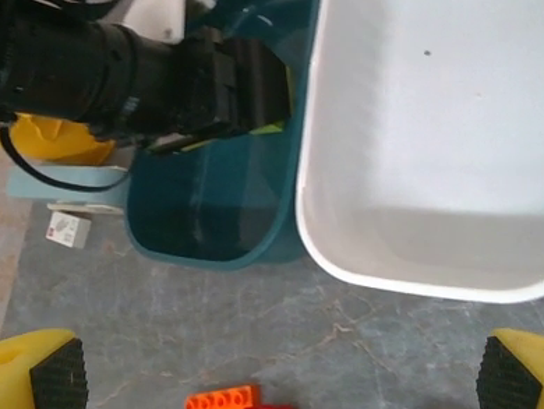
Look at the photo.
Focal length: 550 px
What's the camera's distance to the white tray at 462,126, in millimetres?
roughly 329 mm
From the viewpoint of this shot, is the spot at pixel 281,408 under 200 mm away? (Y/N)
N
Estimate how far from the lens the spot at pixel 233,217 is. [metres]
roughly 0.435 m
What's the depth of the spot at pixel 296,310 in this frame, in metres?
roughly 0.385 m
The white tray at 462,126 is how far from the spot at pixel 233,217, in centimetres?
roughly 19.0 cm
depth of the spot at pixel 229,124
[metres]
roughly 0.319 m
